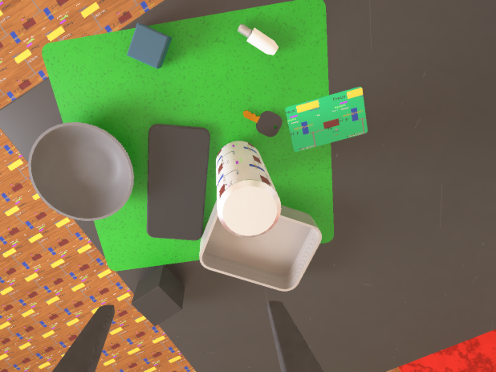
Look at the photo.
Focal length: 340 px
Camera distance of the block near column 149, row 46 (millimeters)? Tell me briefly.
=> Approximately 333 mm.
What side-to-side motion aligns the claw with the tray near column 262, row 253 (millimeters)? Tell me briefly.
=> About 77 mm right, I think.
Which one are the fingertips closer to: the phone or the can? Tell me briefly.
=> Looks like the can.
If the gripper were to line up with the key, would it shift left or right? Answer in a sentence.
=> Pretty sure it's right.
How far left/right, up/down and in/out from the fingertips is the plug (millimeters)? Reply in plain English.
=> 58 mm right, 109 mm up and 258 mm forward in the hand's frame.
